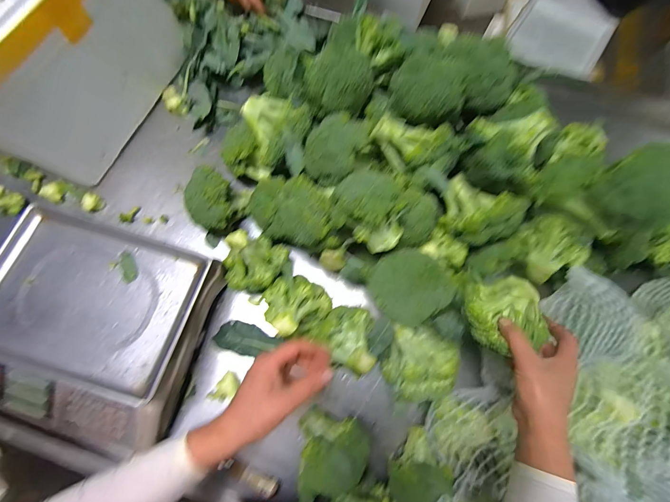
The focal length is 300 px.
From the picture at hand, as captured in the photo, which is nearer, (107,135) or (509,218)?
(509,218)

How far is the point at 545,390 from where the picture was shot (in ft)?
1.071

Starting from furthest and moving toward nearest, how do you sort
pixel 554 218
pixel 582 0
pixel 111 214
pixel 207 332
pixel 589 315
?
pixel 582 0 → pixel 111 214 → pixel 207 332 → pixel 554 218 → pixel 589 315

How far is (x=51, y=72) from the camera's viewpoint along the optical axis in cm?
49.8

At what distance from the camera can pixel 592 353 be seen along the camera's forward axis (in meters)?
0.475

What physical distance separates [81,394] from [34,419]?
0.116 meters

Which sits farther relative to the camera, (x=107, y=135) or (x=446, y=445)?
(x=107, y=135)

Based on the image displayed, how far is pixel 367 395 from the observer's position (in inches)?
21.84

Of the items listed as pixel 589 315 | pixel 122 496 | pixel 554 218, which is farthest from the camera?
pixel 554 218

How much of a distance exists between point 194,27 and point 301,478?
948 mm

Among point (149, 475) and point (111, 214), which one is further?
point (111, 214)

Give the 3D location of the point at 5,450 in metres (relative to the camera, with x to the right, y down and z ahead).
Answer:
(-0.538, 0.327, 0.489)

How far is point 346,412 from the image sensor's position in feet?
1.780

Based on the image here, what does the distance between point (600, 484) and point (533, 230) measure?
1.238 ft

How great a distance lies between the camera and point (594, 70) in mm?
1397

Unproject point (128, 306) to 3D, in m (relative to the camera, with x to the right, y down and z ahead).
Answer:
(-0.340, 0.091, 0.494)

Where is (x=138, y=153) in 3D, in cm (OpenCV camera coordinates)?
(-44.9, -22.5, 68.7)

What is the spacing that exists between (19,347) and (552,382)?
0.744m

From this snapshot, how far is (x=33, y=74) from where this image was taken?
47.5 cm

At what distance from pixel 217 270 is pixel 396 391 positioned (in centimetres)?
37.4

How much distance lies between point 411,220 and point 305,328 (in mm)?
259

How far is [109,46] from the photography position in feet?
1.853

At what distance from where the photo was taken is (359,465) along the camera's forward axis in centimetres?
44.2
